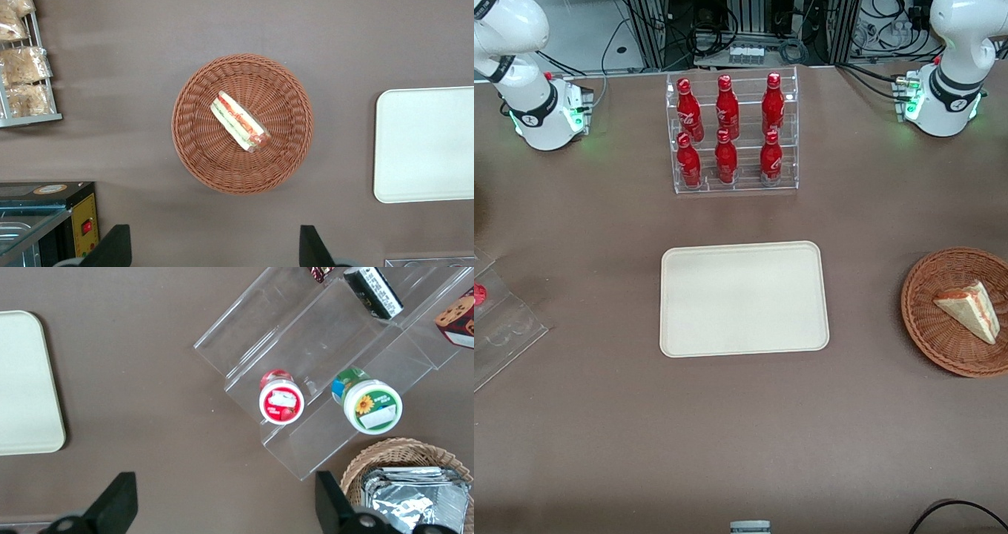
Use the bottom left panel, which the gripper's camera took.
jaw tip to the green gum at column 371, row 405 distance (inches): 8.0
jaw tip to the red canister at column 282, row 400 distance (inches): 8.8
